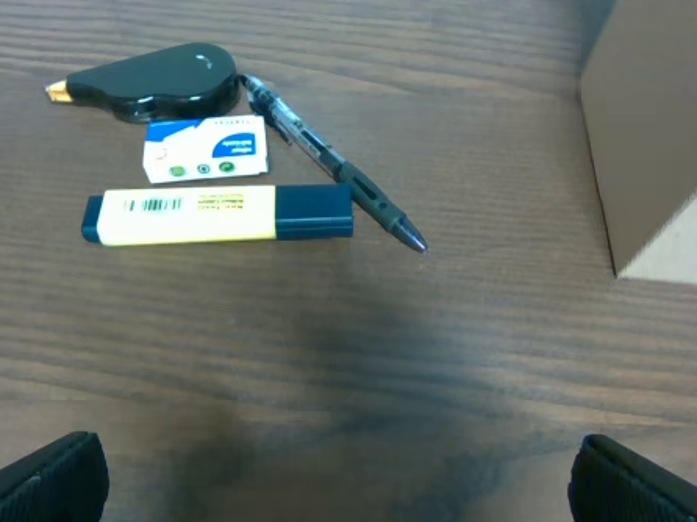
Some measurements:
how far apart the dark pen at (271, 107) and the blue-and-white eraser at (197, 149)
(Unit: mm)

49 millimetres

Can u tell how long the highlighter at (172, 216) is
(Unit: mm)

115 millimetres

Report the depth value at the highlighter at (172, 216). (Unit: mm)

215 millimetres

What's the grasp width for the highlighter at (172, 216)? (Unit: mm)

25 millimetres

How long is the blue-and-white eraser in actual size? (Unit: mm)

55 millimetres

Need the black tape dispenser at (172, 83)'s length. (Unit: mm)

100 millimetres

